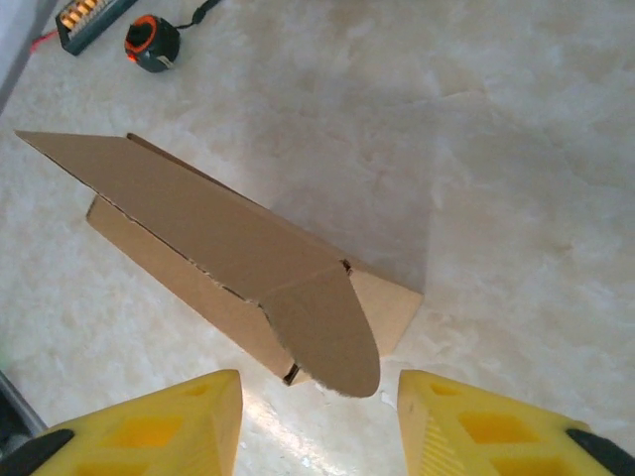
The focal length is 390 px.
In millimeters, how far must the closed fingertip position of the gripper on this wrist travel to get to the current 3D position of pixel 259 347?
62

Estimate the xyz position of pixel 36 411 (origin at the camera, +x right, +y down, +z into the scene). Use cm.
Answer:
(-29.6, 17.8, 40.6)

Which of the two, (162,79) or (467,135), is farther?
(162,79)

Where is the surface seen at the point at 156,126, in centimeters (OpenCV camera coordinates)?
(-17.7, -12.7, 42.5)

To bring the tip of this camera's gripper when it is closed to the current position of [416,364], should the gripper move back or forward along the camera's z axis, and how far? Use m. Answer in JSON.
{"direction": "forward", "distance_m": 0.175}

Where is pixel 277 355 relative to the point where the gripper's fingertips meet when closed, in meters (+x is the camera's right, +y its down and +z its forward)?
(-0.016, 0.007, 0.053)

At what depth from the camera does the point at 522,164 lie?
0.268m

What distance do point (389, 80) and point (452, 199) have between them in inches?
4.62

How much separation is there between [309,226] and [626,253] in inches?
8.47

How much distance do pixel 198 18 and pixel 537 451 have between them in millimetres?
494

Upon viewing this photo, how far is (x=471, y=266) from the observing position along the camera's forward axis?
0.268 meters

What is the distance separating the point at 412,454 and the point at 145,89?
479 millimetres

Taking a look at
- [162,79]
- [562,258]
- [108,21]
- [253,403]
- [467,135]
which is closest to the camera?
[562,258]

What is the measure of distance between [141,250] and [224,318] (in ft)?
0.199

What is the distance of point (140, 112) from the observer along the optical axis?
44.1 centimetres

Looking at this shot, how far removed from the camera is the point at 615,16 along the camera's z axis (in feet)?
0.864

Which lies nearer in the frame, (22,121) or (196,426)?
(196,426)

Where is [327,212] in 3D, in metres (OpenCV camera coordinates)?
(0.008, -0.024, 0.320)

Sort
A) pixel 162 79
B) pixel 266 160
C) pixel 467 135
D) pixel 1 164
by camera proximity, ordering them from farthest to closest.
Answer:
1. pixel 1 164
2. pixel 162 79
3. pixel 266 160
4. pixel 467 135

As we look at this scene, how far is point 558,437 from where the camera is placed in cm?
6.1

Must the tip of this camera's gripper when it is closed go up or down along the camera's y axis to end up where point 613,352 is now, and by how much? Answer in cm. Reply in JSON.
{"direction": "down", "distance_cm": 2.9}

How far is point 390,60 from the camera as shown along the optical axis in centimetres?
32.6

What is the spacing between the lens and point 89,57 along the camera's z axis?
1.661 ft

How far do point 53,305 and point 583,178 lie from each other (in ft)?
1.687

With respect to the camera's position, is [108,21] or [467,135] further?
[108,21]

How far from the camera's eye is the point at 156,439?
0.072 meters

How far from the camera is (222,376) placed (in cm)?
8.5
